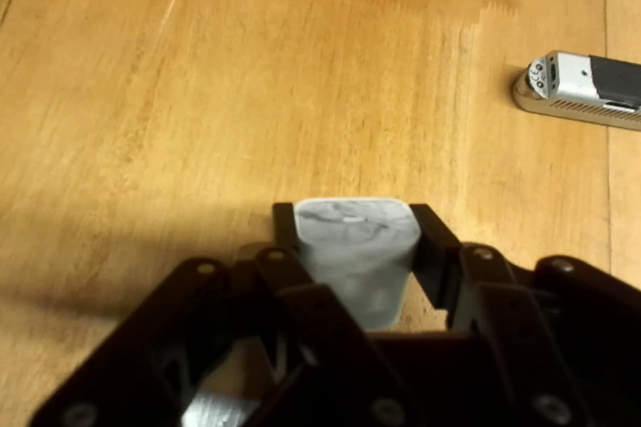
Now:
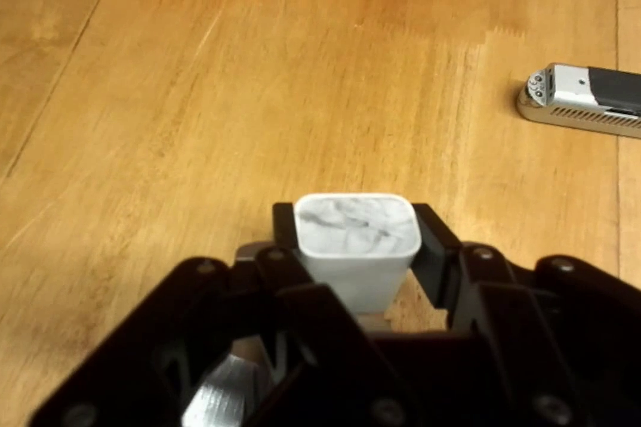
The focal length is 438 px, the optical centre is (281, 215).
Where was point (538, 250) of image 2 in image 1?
[537, 250]
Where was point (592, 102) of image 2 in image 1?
[594, 95]
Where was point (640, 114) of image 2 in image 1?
[636, 108]
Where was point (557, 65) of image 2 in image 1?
[560, 54]
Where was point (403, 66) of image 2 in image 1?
[397, 49]
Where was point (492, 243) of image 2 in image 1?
[493, 244]
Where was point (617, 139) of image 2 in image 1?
[607, 130]
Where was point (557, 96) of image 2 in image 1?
[561, 89]
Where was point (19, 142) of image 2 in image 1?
out of view
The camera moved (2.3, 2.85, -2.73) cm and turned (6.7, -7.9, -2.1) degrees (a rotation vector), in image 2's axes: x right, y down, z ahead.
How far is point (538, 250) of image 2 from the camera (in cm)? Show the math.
In image 1: (537, 250)
Lens distortion: small
Corrected for the turn = (537, 250) rotated by (-6.7, 7.9, 2.1) degrees = (629, 320)
Parallax in x = 629 - 538 = 91 px
Pixels from centre = 629 - 281 = 348 px
Depth = (focal length × move right - pixels from centre × move ahead) / parallax = (438 × 2.3 - 348 × (-2.73)) / 91 = (1007.4 - (-950.04)) / 91 = 1957.44 / 91 = 21.5 cm
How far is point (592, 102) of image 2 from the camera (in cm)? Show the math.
In image 1: (594, 95)
Lens distortion: small
Corrected for the turn = (594, 95) rotated by (-6.7, 7.9, 2.1) degrees = (690, 151)
Parallax in x = 690 - 592 = 98 px
Pixels from centre = 690 - 281 = 409 px
Depth = (focal length × move right - pixels from centre × move ahead) / parallax = (438 × 2.3 - 409 × (-2.73)) / 98 = (1007.4 - (-1116.57)) / 98 = 2123.97 / 98 = 21.7 cm
